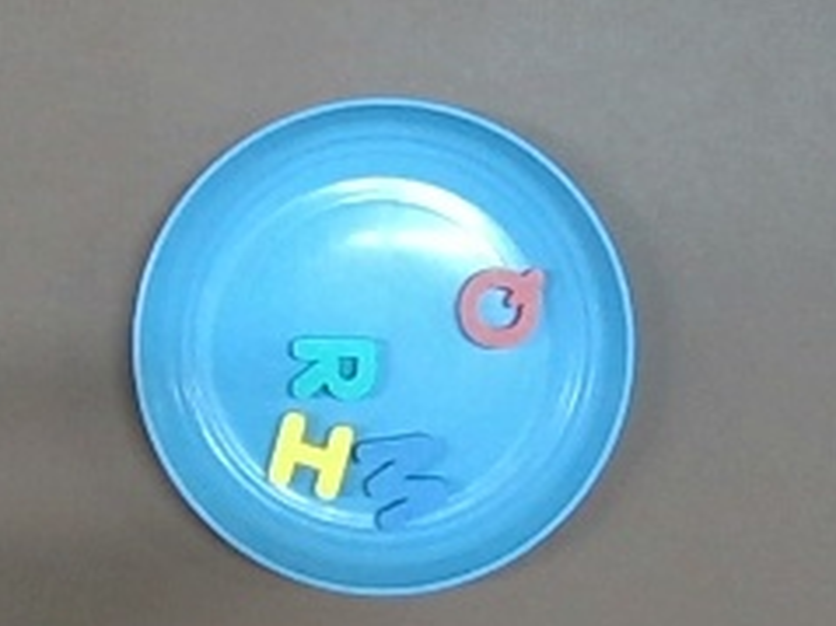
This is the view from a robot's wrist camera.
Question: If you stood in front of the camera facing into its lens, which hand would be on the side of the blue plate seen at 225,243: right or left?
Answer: right

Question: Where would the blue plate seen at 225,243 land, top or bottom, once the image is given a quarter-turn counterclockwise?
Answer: bottom

